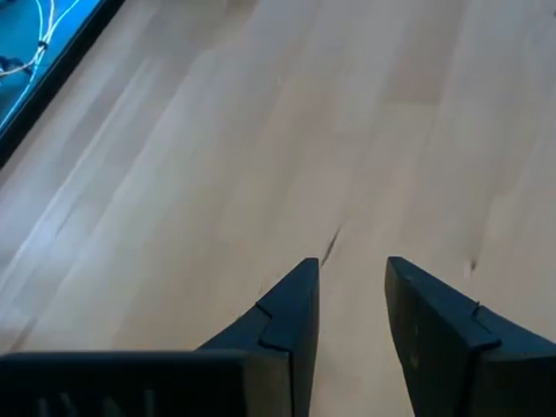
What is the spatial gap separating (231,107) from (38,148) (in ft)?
0.937

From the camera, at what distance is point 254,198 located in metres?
0.295

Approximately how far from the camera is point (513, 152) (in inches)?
8.59

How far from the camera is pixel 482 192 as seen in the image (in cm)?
21.6

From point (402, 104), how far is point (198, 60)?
0.839 feet

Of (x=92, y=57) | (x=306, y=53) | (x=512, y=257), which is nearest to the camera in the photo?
(x=512, y=257)

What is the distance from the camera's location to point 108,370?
0.036m

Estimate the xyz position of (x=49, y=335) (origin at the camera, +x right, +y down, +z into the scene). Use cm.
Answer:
(-18.6, 10.4, 32.1)

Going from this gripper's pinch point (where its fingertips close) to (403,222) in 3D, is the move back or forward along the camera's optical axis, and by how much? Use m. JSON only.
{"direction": "forward", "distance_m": 0.121}

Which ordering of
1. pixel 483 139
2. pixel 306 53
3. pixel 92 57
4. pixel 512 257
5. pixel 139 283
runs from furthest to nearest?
1. pixel 92 57
2. pixel 306 53
3. pixel 139 283
4. pixel 483 139
5. pixel 512 257

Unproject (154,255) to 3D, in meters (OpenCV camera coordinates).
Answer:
(-0.099, 0.038, 0.312)

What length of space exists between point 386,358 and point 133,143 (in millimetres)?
331

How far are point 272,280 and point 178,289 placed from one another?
7.7 cm

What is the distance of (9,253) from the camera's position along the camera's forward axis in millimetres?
406

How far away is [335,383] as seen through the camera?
0.664 ft

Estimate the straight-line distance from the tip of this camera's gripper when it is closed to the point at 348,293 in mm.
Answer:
122

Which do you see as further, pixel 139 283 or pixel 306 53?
pixel 306 53

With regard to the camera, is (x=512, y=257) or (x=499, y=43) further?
(x=499, y=43)

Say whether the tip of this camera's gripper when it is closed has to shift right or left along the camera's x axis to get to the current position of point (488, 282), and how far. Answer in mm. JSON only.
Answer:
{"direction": "right", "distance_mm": 93}

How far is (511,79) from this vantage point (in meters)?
0.243

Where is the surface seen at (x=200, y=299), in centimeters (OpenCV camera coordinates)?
(-5.4, 6.4, 27.1)

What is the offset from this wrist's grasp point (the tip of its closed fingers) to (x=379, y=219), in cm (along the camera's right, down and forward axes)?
(4.5, -1.3, 13.0)

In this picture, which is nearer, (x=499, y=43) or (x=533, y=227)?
(x=533, y=227)

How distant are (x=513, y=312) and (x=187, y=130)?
0.314 metres

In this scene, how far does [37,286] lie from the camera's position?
35.9 centimetres

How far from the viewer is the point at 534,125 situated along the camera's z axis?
220 mm

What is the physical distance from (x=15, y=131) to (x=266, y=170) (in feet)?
1.354
